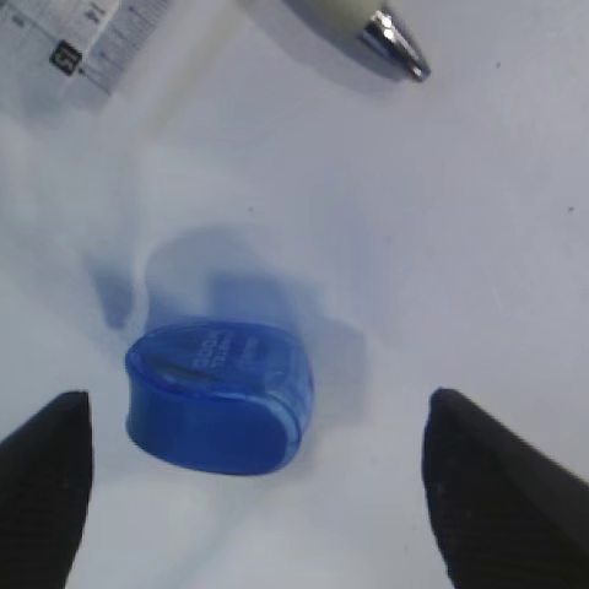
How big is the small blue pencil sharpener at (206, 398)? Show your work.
Actual span ≈ 3.6 cm
Edge pixels: (131, 398), (312, 398)
Span in pixels = 312 - 131 = 181 px
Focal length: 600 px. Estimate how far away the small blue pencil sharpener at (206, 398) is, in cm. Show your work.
Distance from the camera = focal length · actual span / span in pixels = 600 · 3.6 / 181 = 11.9 cm
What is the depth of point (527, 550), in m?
0.080
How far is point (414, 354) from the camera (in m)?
0.144
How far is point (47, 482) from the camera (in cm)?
9.6
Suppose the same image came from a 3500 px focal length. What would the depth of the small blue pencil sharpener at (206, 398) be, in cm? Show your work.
Distance from the camera = focal length · actual span / span in pixels = 3500 · 3.6 / 181 = 69.6 cm
